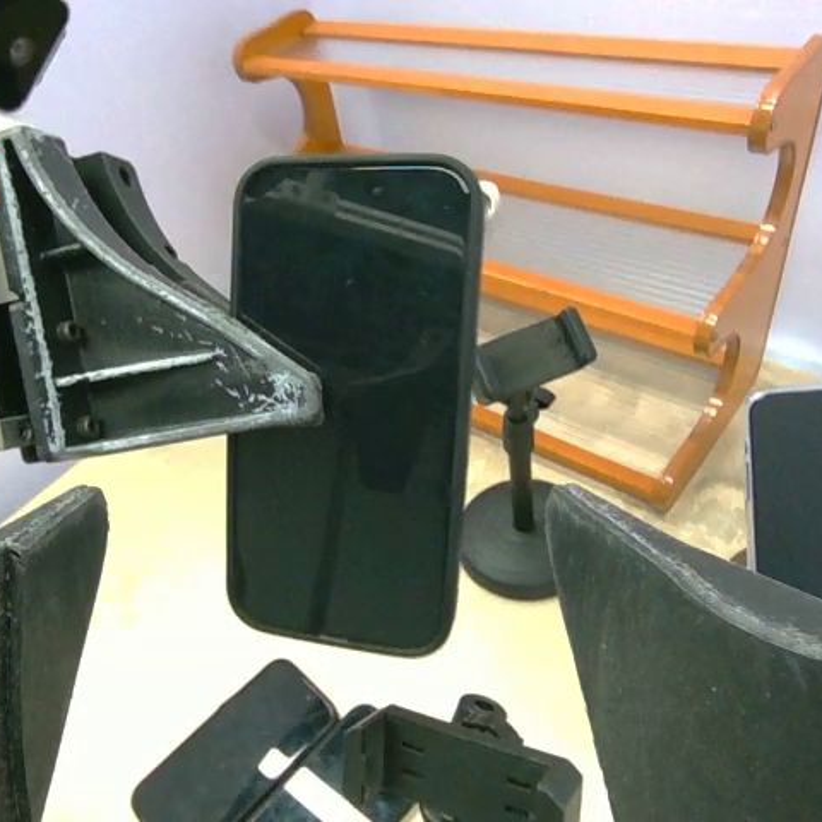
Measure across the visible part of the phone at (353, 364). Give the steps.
Physical size ~ 14.8 cm
Endpoints: (344, 645), (360, 156)
Apparent size = sqrt((360 - 344)**2 + (645 - 156)**2) = 489 px
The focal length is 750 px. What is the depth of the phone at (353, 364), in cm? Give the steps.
Depth = focal length * physical size / apparent size = 750 * 14.8 / 489 = 22.7 cm
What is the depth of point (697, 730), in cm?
8.9
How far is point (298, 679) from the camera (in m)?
0.562
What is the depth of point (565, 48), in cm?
57.9
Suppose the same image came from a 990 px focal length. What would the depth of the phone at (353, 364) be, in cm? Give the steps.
Depth = focal length * physical size / apparent size = 990 * 14.8 / 489 = 30.0 cm
